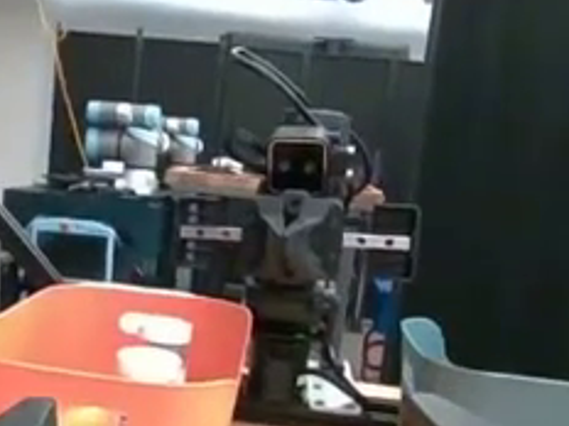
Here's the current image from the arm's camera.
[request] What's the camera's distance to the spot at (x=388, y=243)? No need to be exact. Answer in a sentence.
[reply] The camera sees the spot at (x=388, y=243) at a depth of 0.6 m.
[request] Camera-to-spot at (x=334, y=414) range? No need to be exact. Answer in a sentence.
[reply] The spot at (x=334, y=414) lies at roughly 0.8 m from the camera.
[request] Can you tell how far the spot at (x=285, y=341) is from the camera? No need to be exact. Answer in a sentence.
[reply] Along the camera's viewing axis, the spot at (x=285, y=341) is 0.8 m out.
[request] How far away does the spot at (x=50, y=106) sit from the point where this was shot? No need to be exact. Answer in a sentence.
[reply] From the lens, the spot at (x=50, y=106) is about 5.1 m away.
